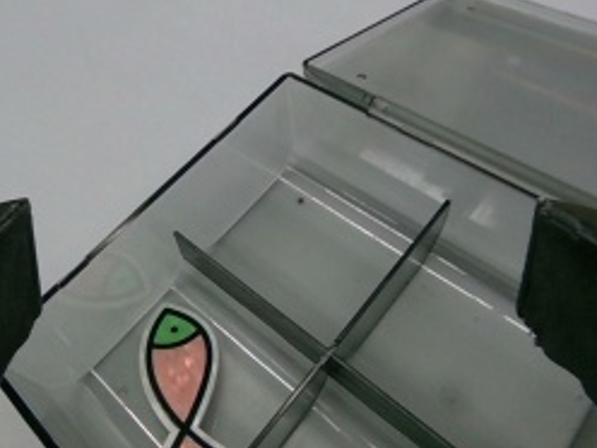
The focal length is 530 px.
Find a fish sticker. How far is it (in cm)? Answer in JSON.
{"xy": [179, 345], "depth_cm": 16.3}
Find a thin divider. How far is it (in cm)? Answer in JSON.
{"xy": [359, 326], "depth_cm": 14.3}
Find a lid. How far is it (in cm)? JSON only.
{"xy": [590, 109], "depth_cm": 19.6}
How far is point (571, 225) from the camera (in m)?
0.078
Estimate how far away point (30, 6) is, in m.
0.307
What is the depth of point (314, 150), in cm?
19.3
